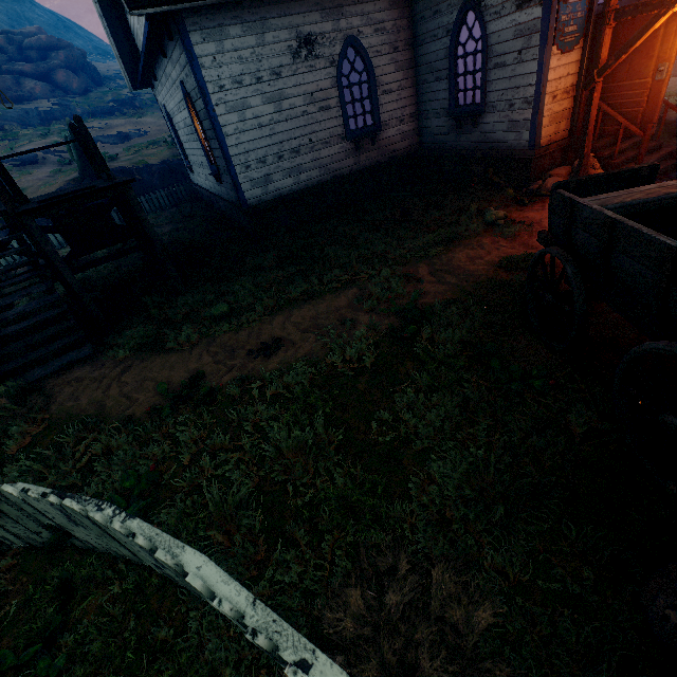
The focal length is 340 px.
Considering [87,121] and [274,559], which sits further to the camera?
[87,121]

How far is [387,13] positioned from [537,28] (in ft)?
13.2

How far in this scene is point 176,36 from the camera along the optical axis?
747 centimetres

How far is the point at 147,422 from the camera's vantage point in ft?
14.5

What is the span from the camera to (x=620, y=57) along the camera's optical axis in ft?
18.8

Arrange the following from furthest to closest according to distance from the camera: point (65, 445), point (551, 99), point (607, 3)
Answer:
point (551, 99) > point (607, 3) > point (65, 445)

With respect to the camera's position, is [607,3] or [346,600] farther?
[607,3]

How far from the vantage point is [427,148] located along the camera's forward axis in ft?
34.5

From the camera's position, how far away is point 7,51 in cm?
3297

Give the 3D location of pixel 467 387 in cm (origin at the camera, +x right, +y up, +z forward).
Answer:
(139, -53, 365)

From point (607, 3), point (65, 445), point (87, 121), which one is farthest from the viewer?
point (87, 121)

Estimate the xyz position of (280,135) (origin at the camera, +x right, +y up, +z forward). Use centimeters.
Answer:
(-149, 525, 877)

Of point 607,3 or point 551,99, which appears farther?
point 551,99

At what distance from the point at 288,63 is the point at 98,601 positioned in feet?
33.9

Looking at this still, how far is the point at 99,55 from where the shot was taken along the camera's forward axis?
5600 cm

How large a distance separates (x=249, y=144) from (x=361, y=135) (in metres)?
3.27

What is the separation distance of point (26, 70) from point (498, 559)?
50798 mm

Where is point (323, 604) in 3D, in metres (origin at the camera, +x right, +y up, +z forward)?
(-0.11, -1.88, 2.39)

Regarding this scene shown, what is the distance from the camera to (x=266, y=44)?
7.81 meters

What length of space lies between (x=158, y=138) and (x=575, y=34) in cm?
2695

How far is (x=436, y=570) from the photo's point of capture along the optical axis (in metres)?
2.27

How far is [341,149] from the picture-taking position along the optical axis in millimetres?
9656

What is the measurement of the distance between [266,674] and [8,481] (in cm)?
389
